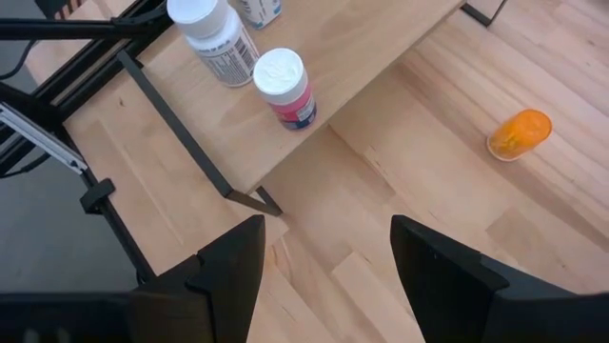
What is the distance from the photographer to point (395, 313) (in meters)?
0.379

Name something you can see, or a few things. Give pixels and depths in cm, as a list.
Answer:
- pink bottle [284,88]: 22.3 cm

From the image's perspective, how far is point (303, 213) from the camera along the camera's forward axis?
0.428 m

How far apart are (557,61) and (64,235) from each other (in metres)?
1.837

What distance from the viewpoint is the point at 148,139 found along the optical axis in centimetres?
50.1

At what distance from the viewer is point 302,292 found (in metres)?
0.406

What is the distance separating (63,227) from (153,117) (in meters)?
1.335

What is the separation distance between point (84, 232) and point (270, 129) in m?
1.516

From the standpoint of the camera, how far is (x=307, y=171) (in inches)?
17.33

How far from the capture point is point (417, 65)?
17.46 inches

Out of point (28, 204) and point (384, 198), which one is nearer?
point (384, 198)

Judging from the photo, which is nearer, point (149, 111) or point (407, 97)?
point (407, 97)

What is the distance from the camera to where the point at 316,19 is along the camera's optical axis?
1.049 ft

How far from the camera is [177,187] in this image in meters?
0.473

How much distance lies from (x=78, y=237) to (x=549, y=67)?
5.756 ft

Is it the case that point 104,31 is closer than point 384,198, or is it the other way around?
point 384,198

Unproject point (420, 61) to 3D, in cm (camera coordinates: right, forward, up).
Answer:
(17.1, 44.4, 16.2)

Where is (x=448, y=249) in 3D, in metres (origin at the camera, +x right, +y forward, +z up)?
(0.037, 0.077, -0.019)
